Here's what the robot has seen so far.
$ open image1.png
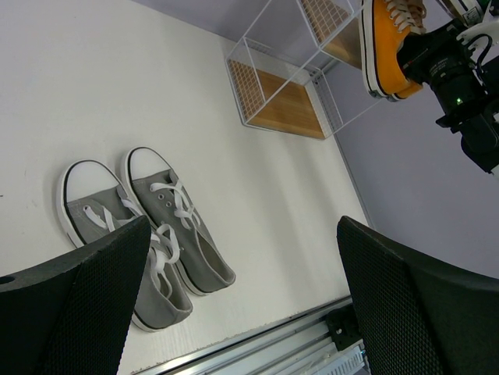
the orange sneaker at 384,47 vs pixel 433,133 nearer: The orange sneaker at 384,47.
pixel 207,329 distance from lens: 45.4 cm.
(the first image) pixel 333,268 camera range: 68.8 cm.
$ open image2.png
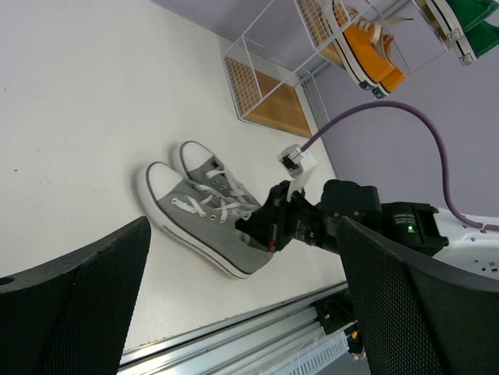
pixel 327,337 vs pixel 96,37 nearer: Pixel 96,37.
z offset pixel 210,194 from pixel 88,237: 11.0 cm.
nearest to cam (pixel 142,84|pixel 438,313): Pixel 438,313.
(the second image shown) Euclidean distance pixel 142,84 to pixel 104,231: 29.1 cm.
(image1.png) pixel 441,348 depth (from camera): 7.3 cm.
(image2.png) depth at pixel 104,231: 41.2 cm.
